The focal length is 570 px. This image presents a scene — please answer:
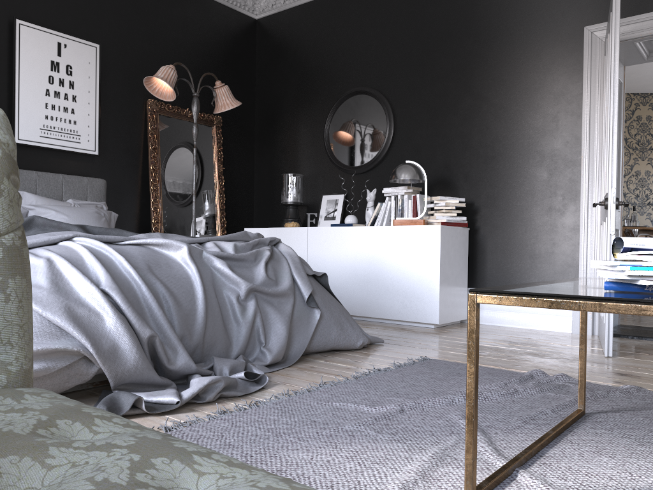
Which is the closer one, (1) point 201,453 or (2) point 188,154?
(1) point 201,453

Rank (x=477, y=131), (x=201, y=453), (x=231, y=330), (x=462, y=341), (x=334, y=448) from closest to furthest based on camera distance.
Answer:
(x=201, y=453), (x=334, y=448), (x=231, y=330), (x=462, y=341), (x=477, y=131)

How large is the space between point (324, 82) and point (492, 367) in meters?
4.19

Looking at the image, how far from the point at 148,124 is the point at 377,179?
2.43m

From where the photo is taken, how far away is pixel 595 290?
1.48 metres

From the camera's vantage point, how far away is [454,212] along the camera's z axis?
5.07 meters

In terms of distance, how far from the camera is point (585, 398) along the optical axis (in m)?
2.53

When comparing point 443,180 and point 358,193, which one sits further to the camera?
point 358,193

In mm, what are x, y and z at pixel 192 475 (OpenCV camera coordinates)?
(-134, 219, 567)

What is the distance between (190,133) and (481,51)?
3.15m

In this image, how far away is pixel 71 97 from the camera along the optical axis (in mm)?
5195

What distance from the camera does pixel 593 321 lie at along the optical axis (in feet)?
15.2

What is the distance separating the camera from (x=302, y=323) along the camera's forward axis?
3426 millimetres

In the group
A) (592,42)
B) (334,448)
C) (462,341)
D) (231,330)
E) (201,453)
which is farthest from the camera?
(592,42)

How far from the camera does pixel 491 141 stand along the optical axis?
17.0ft

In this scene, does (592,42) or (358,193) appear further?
(358,193)

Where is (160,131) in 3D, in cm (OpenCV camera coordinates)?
(-175, -132, 595)

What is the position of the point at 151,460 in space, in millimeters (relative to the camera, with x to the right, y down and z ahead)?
(-176, 206, 570)

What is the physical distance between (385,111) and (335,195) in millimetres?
1055

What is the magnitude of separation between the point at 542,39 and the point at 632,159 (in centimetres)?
778

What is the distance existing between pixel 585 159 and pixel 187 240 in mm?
3291

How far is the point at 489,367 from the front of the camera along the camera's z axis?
3.27 metres

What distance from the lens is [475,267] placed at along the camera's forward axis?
5264mm
